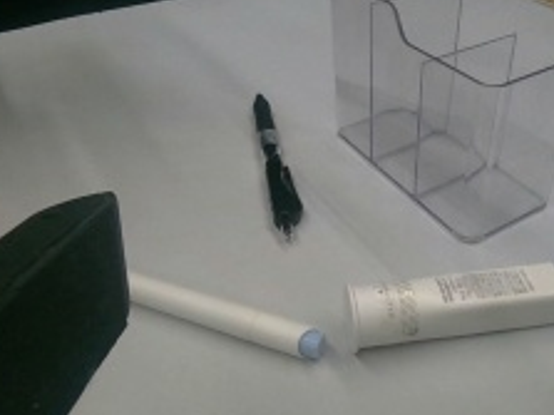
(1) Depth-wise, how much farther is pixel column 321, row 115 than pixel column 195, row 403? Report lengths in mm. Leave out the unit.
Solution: 154
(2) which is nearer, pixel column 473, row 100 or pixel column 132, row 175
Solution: pixel column 473, row 100
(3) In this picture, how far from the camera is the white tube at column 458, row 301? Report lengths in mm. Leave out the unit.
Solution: 206
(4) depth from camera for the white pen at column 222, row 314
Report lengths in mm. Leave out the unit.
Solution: 227
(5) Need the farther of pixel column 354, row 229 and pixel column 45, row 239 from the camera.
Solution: pixel column 354, row 229
